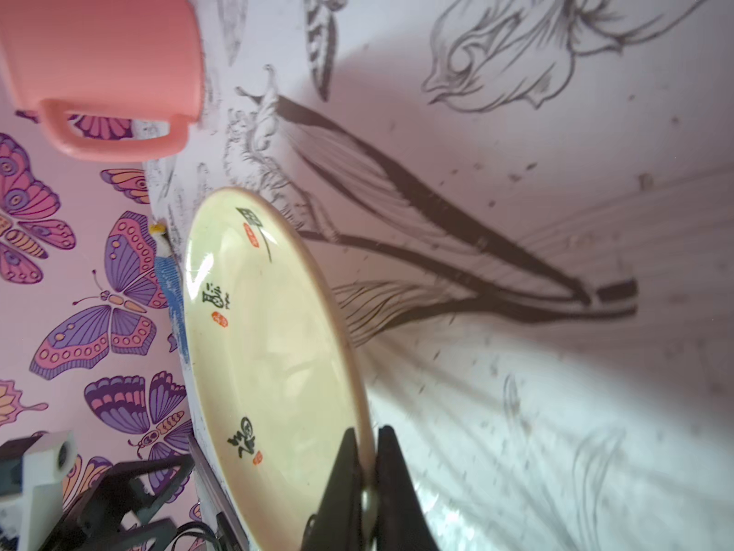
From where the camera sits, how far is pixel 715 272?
6.8 cm

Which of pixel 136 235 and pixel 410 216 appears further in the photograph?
pixel 136 235

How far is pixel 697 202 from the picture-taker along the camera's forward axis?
68mm

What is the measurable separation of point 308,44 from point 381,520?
18.3 centimetres

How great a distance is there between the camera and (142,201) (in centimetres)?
60.4

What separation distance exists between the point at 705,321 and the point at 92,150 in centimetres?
34.4

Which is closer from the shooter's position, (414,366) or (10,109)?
(414,366)

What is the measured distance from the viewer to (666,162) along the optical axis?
7.1 centimetres

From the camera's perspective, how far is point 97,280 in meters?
0.57

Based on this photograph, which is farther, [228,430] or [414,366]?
[228,430]

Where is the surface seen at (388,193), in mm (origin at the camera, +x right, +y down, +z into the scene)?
(9, -33, 134)

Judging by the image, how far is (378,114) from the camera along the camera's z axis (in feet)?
0.43

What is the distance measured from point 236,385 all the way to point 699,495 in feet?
0.60

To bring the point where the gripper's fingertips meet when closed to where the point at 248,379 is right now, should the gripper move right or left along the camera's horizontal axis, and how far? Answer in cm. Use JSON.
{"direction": "left", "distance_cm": 6.5}

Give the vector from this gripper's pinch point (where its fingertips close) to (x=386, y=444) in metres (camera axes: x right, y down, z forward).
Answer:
(0.004, -0.007, -0.012)

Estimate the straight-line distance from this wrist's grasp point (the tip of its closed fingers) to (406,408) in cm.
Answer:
6.0

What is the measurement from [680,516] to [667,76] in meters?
0.10

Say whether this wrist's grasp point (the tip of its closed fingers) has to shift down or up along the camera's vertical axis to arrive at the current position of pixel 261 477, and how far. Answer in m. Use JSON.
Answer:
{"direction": "down", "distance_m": 0.045}

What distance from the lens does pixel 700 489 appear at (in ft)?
0.25

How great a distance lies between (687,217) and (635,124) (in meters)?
0.02

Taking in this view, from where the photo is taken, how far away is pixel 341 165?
6.05 inches

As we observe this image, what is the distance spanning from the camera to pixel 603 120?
77 millimetres

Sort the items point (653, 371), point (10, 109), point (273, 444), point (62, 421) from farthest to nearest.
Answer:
point (62, 421), point (10, 109), point (273, 444), point (653, 371)

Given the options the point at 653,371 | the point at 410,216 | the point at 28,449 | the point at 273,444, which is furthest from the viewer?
the point at 28,449

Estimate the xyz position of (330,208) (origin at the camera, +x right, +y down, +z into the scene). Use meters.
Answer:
(-0.020, -0.034, 0.168)

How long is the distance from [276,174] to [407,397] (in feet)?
0.49

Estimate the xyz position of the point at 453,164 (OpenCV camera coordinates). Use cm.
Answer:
(3.1, -3.7, 11.0)
